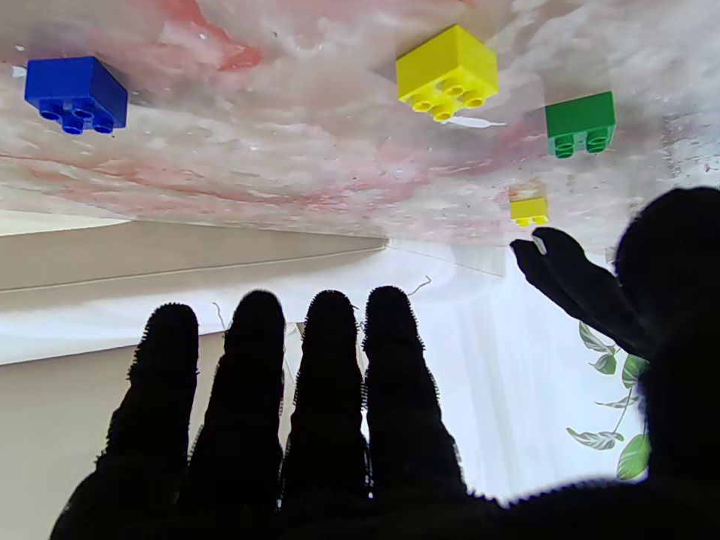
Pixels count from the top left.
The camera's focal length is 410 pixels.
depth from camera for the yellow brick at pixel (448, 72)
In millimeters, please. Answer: The yellow brick at pixel (448, 72) sits about 167 mm away.
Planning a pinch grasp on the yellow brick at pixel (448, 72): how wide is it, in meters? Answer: Roughly 0.043 m.
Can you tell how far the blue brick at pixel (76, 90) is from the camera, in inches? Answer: I'd estimate 7.1 in.
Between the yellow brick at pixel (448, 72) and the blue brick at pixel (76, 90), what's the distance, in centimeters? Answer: About 16.0 cm, straight-line.
